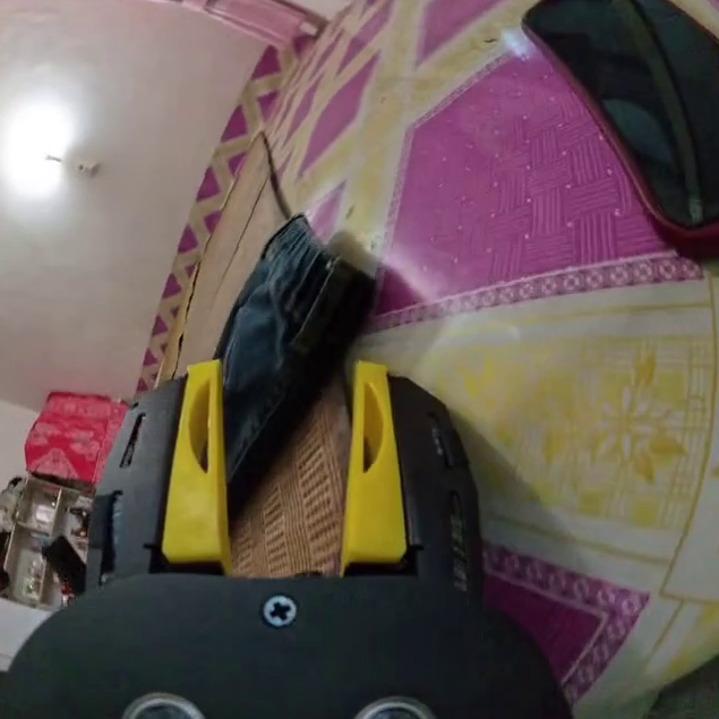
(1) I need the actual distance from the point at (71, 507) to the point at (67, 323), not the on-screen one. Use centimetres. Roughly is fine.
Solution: About 182 centimetres
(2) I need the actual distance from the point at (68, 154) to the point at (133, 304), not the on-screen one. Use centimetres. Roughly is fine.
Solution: About 122 centimetres
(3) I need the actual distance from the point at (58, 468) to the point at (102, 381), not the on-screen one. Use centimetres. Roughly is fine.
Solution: About 97 centimetres
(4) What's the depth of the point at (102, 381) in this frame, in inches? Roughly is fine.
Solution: About 95 inches
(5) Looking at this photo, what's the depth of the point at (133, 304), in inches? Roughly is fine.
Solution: About 79 inches
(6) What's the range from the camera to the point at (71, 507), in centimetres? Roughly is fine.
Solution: About 202 centimetres
